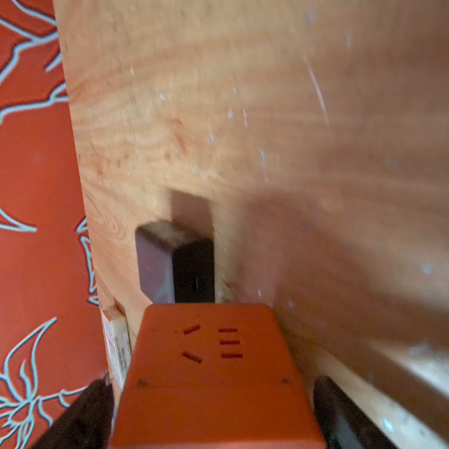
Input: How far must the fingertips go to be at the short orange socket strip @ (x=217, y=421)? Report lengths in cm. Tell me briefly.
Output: The separation between the fingertips and the short orange socket strip @ (x=217, y=421) measures 2.4 centimetres.
